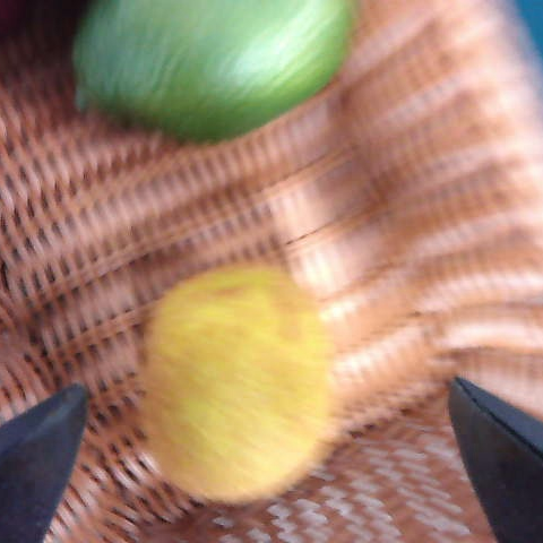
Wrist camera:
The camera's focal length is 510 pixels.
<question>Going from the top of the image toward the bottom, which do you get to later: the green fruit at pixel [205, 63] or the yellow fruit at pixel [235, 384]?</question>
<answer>The yellow fruit</answer>
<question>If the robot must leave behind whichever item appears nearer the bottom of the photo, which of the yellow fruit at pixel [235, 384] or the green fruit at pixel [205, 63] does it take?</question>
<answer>The green fruit</answer>
